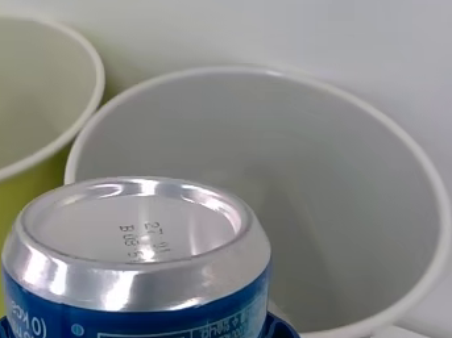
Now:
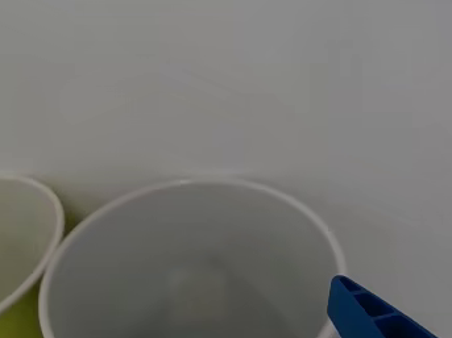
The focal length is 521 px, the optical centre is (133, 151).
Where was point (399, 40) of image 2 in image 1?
out of view
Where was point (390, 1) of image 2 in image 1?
out of view
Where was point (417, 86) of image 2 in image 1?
out of view
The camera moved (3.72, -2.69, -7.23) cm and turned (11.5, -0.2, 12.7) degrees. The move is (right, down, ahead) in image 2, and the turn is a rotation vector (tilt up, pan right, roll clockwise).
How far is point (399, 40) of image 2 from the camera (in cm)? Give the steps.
Same point in image 1: out of view, so can't triangulate
Estimated depth: about 32.3 cm
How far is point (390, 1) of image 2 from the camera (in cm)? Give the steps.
Same point in image 1: out of view, so can't triangulate
Estimated depth: about 31.2 cm
